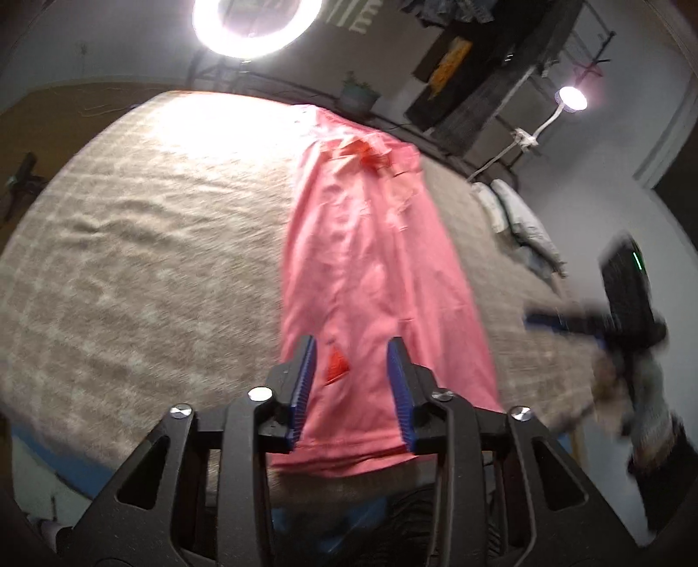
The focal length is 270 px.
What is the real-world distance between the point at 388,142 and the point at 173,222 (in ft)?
1.57

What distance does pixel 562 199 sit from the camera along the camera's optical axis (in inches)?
45.70

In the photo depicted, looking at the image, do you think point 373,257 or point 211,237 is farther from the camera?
point 373,257

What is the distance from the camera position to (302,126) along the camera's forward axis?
44.3 centimetres

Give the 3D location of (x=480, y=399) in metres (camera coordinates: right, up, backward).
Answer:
(0.137, -0.125, -0.238)

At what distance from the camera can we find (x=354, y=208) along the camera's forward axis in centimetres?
32.0

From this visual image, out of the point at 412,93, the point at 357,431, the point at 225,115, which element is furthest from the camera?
the point at 412,93

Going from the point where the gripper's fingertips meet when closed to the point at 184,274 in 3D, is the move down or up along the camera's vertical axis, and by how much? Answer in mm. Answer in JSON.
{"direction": "up", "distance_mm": 39}

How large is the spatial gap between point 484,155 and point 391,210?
168.1 cm

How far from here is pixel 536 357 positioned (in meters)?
0.34

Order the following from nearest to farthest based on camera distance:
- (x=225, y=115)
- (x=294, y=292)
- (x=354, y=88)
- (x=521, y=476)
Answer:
1. (x=521, y=476)
2. (x=294, y=292)
3. (x=225, y=115)
4. (x=354, y=88)

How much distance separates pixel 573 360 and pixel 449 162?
100.3 cm

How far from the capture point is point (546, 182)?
1.28 meters

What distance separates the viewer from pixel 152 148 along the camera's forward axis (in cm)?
27.3

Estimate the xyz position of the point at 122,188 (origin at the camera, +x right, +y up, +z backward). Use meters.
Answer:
(-0.261, 0.105, -0.219)

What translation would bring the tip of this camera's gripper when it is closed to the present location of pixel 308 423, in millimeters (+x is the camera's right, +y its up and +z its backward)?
(-26, -60, -28)

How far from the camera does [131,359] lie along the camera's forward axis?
14.2 cm

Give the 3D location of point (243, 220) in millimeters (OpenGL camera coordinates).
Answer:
(-107, 59, -257)

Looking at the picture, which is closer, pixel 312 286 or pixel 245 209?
pixel 312 286

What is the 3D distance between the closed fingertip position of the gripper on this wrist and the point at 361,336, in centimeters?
9.4

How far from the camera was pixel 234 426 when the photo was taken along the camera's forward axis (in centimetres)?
6.2

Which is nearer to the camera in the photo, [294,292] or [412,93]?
[294,292]

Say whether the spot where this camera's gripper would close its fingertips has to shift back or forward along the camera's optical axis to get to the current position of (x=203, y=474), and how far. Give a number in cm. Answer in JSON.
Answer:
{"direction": "back", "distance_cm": 7.6}

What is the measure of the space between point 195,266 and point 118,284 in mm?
76

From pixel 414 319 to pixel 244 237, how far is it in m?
0.18

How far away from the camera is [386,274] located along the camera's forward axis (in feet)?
0.92

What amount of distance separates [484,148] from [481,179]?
0.46m
